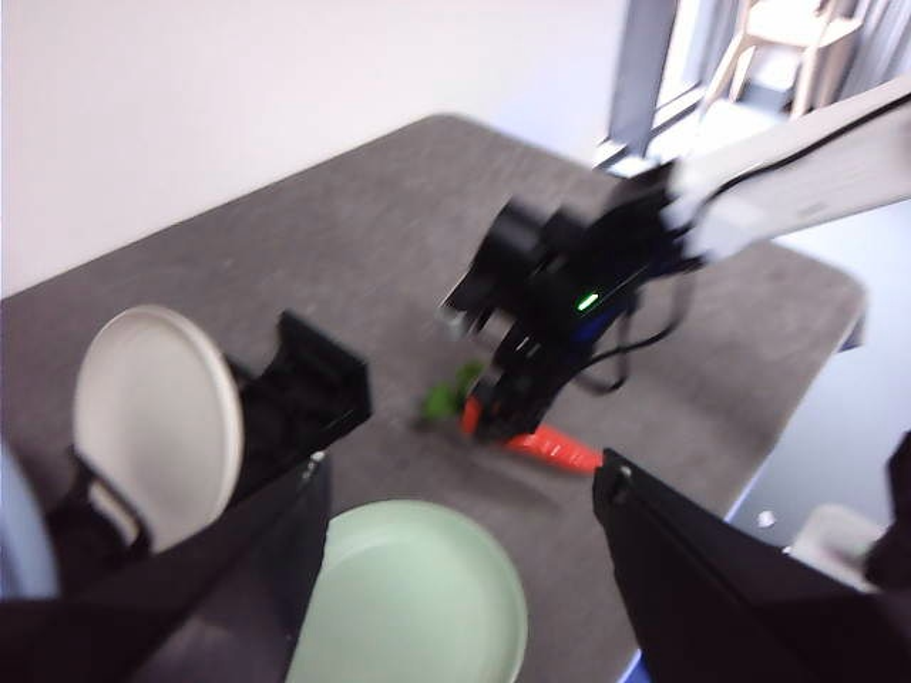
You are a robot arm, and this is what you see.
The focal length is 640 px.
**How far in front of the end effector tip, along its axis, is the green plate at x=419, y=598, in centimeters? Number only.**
30.3

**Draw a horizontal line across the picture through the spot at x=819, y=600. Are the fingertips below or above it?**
above

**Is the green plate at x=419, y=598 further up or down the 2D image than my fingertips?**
down

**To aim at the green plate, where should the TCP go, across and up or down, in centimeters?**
left 3.8; down 30.5

